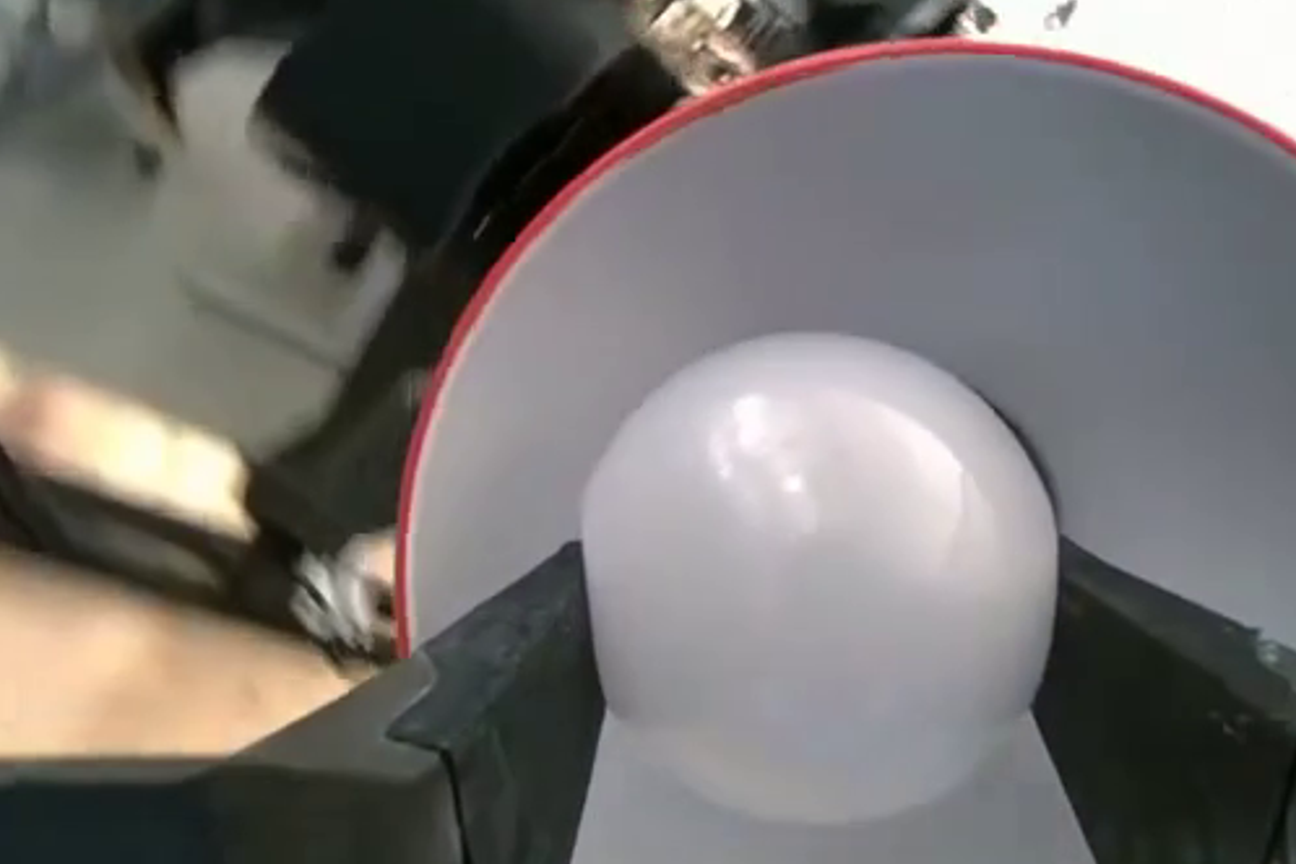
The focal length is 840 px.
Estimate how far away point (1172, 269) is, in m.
0.098
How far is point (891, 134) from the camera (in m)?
0.098
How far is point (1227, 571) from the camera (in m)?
0.106
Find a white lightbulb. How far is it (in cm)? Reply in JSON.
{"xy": [823, 540], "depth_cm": 9.1}
